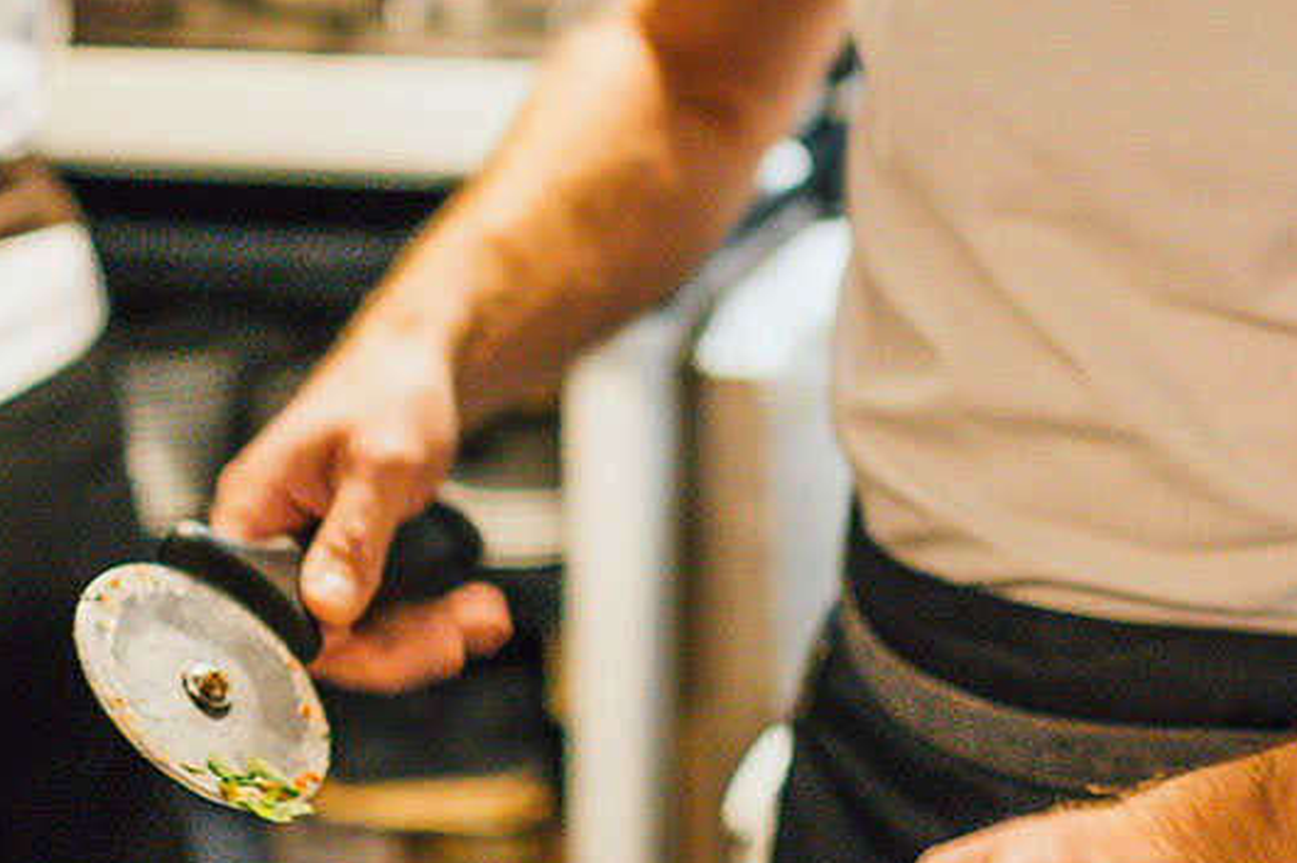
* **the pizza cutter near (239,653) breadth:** 11 centimetres
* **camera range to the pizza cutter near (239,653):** 116 centimetres
